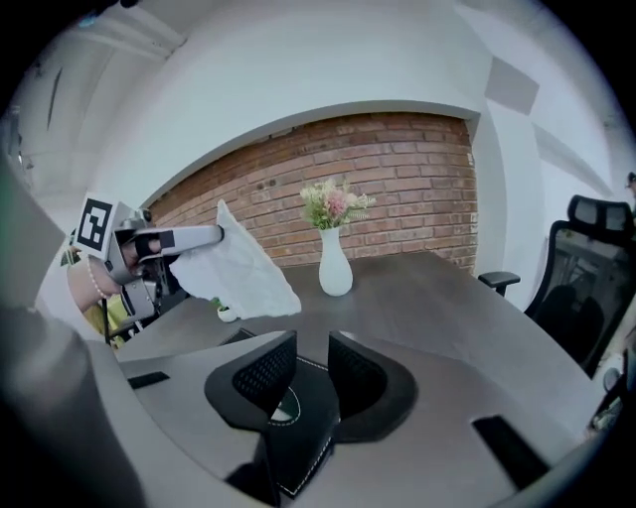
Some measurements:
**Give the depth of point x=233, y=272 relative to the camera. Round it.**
Point x=233, y=272 sits about 0.16 m away.

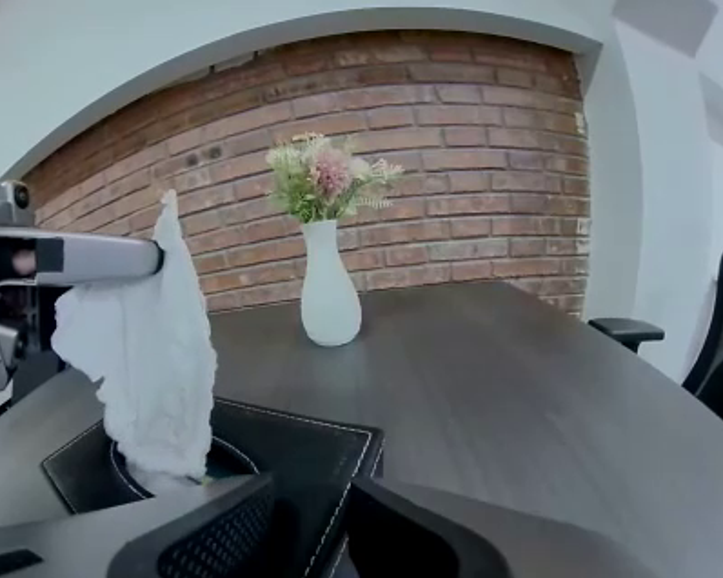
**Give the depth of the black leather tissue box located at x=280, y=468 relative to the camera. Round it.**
The black leather tissue box located at x=280, y=468 sits about 0.11 m away.

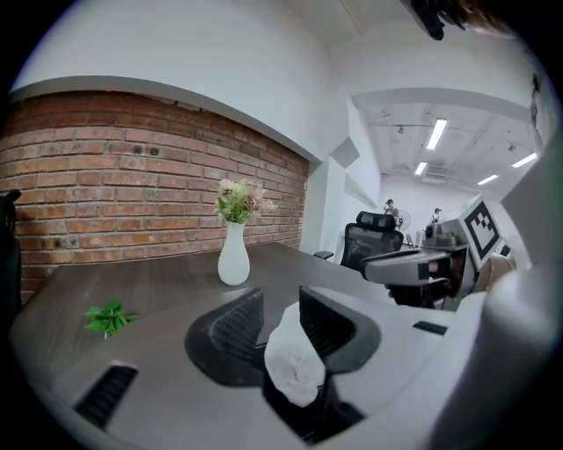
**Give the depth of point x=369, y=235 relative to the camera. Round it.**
Point x=369, y=235 sits about 1.07 m away.

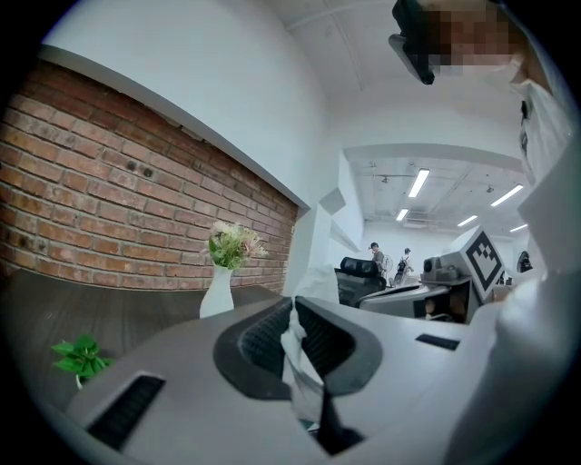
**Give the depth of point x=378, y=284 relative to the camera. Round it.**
Point x=378, y=284 sits about 1.04 m away.

